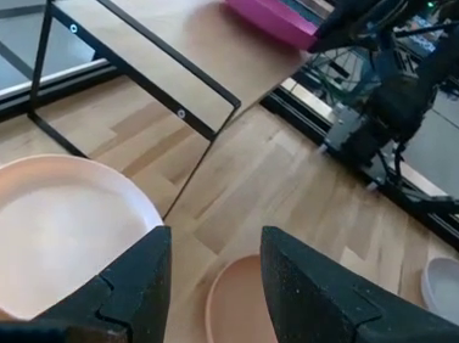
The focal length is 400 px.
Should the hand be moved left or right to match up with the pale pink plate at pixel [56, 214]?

left

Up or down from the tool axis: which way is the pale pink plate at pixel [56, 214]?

down

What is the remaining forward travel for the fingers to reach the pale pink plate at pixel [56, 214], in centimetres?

25.4

